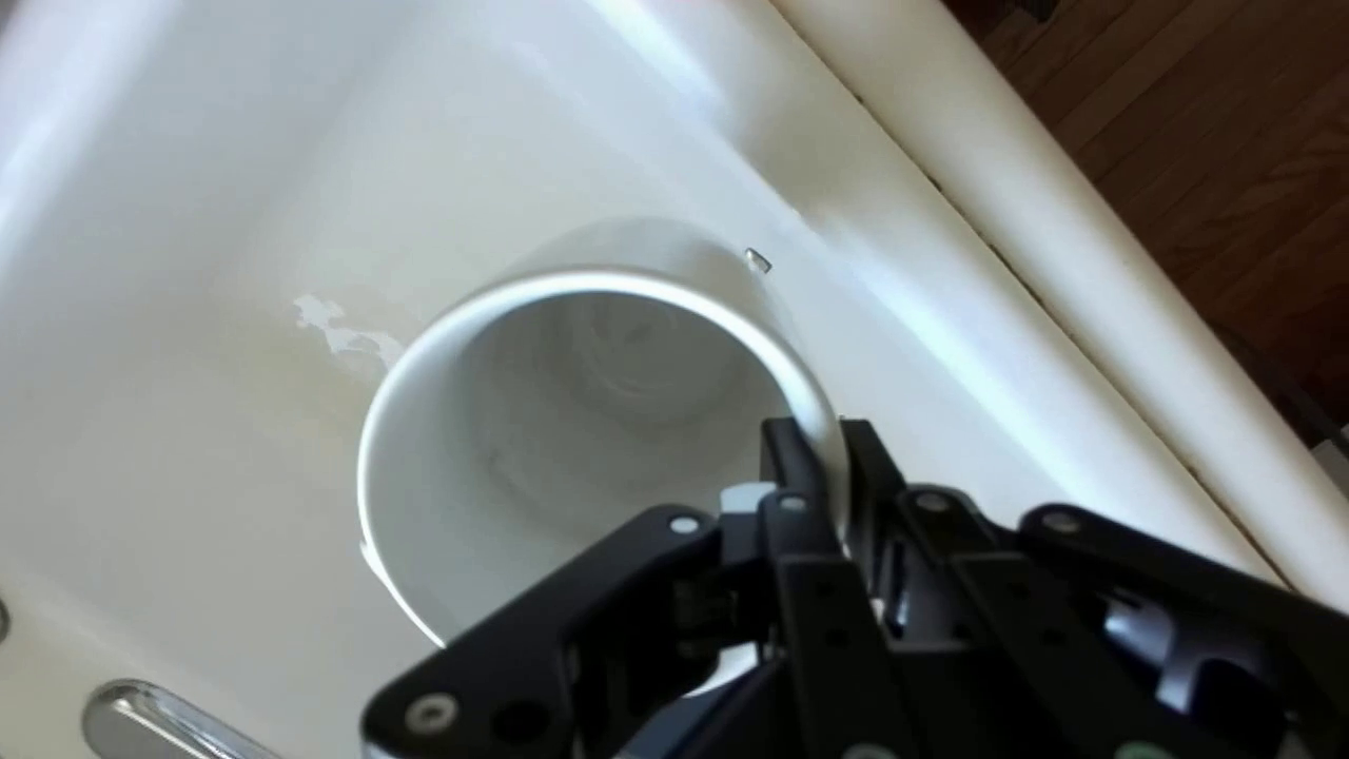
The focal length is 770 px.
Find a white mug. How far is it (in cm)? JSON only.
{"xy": [573, 404], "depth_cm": 23.9}
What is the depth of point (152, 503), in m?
0.528
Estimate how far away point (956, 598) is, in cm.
10.0
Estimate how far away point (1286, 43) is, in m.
1.204
